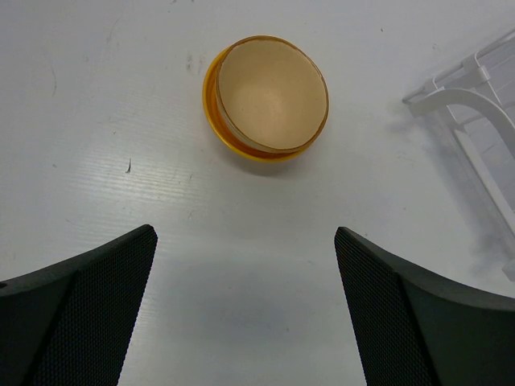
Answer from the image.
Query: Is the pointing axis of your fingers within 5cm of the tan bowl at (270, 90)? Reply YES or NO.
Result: NO
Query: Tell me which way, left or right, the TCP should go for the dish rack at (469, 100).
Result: right
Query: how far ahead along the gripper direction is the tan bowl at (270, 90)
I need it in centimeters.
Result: 22.3
